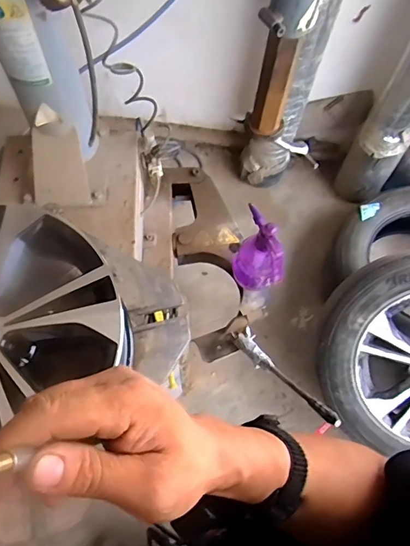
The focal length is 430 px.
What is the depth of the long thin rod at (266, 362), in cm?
99.5
